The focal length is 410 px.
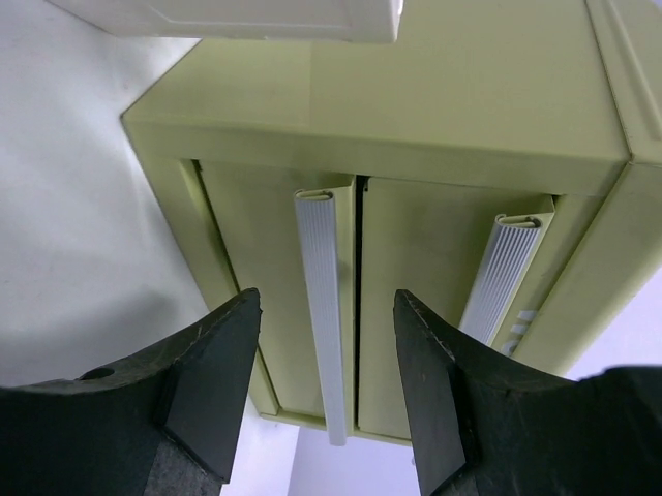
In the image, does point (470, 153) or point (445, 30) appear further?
point (445, 30)

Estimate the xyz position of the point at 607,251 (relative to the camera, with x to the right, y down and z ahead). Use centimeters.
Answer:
(8.7, 0.2, 13.0)

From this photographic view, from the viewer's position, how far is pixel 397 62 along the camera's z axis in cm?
14.8

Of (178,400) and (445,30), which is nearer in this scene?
(178,400)

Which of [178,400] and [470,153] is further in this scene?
[470,153]

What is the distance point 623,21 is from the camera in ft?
0.56

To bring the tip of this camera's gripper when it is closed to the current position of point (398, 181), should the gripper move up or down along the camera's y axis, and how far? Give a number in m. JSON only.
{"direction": "up", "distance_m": 0.039}

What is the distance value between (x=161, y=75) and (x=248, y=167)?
0.05 metres

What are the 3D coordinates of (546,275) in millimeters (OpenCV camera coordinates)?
(76, 11, 147)

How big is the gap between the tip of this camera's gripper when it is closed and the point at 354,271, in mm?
26

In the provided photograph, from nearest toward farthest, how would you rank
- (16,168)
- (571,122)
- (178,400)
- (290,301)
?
1. (178,400)
2. (16,168)
3. (571,122)
4. (290,301)

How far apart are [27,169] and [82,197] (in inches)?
0.79

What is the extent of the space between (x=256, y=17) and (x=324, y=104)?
4.0cm

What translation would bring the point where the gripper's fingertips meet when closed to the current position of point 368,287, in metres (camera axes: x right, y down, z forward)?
(0.018, 0.000, 0.033)

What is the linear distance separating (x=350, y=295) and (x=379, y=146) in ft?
0.24

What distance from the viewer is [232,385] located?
4.42 inches

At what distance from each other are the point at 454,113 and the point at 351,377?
0.527ft

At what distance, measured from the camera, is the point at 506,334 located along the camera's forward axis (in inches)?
7.04

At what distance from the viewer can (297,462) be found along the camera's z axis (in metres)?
0.53

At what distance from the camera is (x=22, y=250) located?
106 mm

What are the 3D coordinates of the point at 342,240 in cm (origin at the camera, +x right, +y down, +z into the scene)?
(0.1, -0.2, 15.1)

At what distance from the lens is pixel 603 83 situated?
13.5 cm

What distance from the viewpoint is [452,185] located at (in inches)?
5.12

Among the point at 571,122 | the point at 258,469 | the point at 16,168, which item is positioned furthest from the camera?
the point at 258,469

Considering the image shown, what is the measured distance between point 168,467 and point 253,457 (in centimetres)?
30.1

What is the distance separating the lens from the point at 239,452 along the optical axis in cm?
29.9

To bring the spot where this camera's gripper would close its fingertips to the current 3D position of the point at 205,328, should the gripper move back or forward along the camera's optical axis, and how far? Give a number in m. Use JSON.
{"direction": "back", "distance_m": 0.047}
